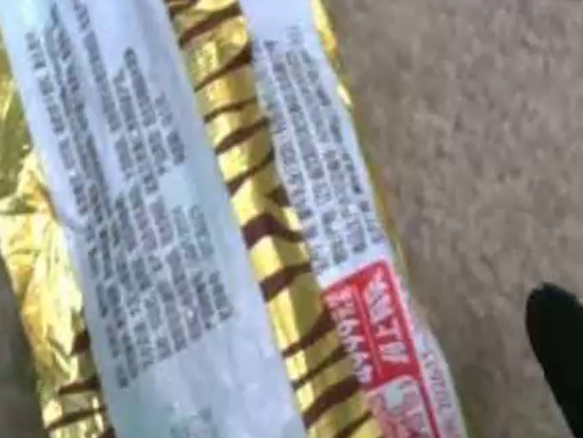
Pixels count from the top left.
Find the depth of the spot at [303, 206]. Measure in millimetres. Digits only.
116
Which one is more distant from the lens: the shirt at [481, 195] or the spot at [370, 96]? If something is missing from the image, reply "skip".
skip
What distance is the spot at [111, 103] from the camera at? Measure in millimetres. Digits only.
118
Give a pixel on a gold foil wrapper, and its distance along the optical axis in millimetres. If something is missing from the image, reply "skip".
[221, 267], 111 mm
